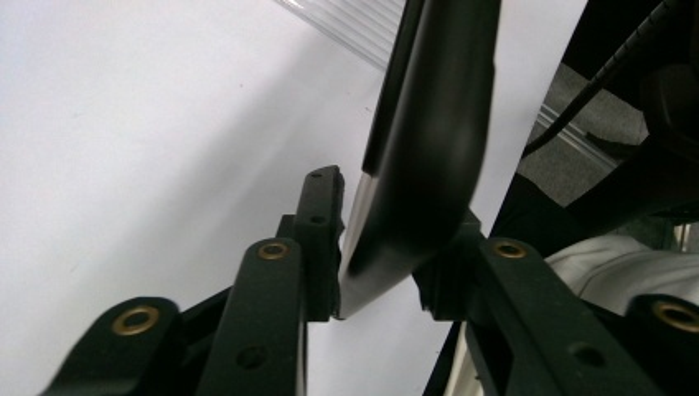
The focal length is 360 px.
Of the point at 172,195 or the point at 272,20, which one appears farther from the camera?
the point at 272,20

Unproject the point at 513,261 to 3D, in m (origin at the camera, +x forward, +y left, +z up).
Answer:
(0.074, -0.034, -0.013)

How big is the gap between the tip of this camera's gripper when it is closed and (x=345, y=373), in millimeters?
131

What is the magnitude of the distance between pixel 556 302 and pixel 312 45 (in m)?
0.26

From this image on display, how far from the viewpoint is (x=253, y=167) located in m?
0.23

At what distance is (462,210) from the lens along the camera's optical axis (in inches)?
2.32

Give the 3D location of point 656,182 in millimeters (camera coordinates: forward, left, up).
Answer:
(376, -326, 17)

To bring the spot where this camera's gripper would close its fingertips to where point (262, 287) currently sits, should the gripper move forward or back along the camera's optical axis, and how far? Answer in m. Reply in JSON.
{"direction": "back", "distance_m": 0.046}

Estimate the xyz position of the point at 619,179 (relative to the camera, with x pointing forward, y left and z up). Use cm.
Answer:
(41.6, -31.6, 2.3)

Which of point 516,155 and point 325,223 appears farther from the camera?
point 516,155

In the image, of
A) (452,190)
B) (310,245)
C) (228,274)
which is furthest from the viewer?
(228,274)

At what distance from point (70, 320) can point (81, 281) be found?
0.063 feet

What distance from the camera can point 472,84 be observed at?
0.05 metres

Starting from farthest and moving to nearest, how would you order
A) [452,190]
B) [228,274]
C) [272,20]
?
[272,20] → [228,274] → [452,190]

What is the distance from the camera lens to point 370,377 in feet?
0.67

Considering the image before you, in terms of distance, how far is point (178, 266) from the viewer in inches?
7.76

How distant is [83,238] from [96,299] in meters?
0.03

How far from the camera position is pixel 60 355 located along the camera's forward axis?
17.1cm

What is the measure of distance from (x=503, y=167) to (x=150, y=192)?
0.806 feet

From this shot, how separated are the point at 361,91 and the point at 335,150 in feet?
0.18

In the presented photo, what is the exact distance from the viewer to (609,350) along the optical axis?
52 millimetres

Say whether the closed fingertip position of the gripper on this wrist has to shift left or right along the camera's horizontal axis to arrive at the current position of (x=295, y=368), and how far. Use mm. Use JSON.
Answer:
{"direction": "left", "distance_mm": 17}

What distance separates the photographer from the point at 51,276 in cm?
18.1

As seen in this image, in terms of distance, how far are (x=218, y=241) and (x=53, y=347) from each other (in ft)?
0.29

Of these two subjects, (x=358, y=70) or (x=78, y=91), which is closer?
(x=78, y=91)

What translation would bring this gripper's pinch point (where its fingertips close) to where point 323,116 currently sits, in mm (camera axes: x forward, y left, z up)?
(140, 28, 60)

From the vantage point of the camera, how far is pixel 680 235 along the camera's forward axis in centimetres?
125.3
